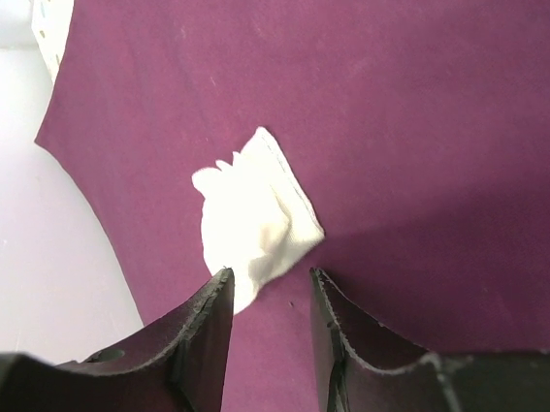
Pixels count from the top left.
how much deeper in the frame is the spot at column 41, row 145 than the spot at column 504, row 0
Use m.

~0.316 m

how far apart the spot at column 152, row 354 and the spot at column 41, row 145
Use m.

~0.392 m

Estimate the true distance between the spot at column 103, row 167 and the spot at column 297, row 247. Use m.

~0.230 m

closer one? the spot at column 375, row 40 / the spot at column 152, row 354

the spot at column 152, row 354

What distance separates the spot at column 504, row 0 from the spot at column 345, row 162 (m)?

~0.058 m

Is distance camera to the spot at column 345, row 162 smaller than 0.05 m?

no

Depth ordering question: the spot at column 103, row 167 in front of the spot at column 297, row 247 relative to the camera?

no

